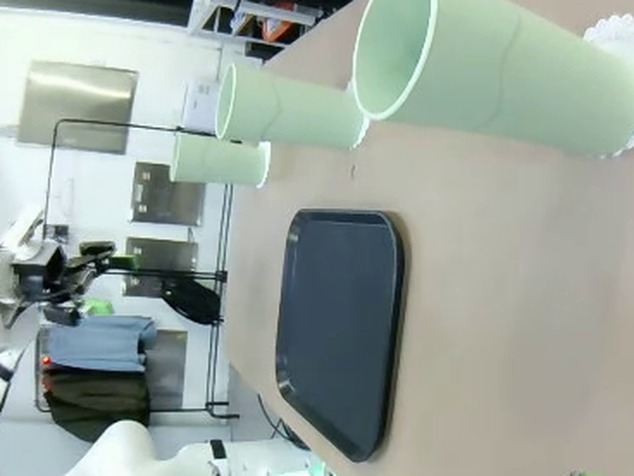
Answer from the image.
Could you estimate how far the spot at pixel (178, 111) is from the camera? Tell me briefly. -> The spot at pixel (178, 111) lies at roughly 4.344 m from the camera.
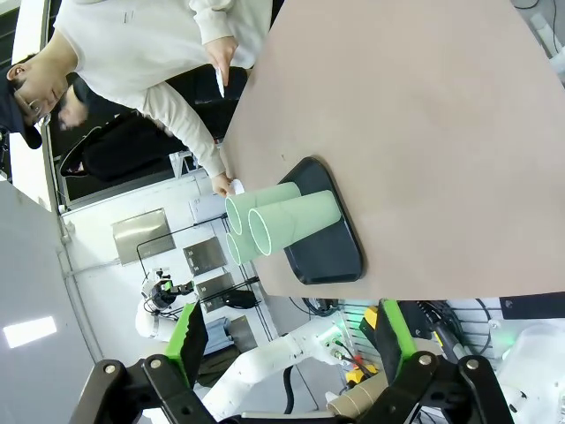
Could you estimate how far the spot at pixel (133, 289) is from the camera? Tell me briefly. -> The spot at pixel (133, 289) lies at roughly 3.881 m from the camera.
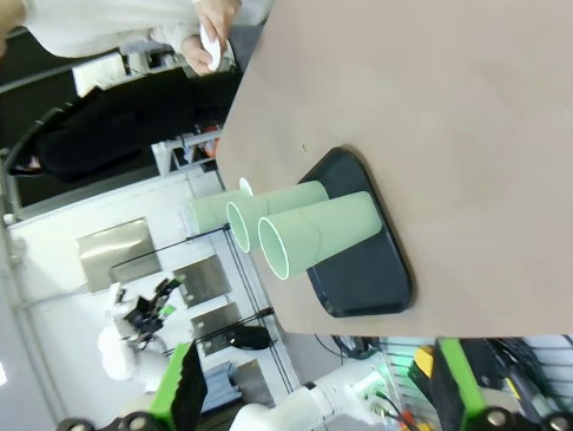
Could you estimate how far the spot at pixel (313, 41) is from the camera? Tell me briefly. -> The spot at pixel (313, 41) lies at roughly 0.609 m from the camera.
